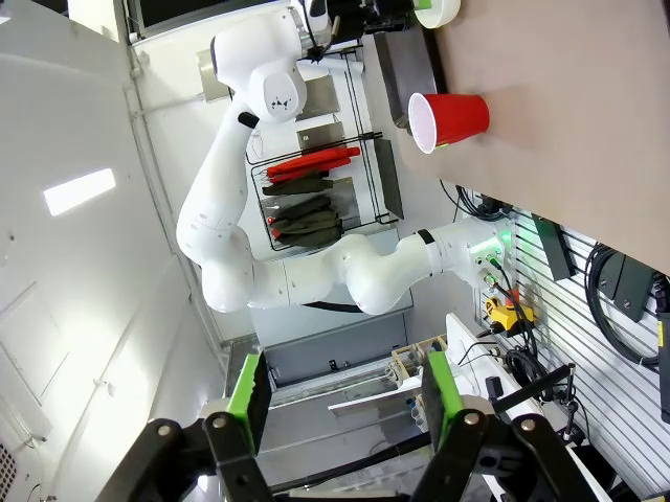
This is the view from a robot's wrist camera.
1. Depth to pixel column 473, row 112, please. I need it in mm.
532 millimetres
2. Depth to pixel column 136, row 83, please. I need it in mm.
3008 millimetres
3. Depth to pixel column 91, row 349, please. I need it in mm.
1802 millimetres
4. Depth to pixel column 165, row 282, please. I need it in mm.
3103 millimetres
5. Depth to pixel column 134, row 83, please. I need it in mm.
3008 millimetres
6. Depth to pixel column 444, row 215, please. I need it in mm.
2663 millimetres
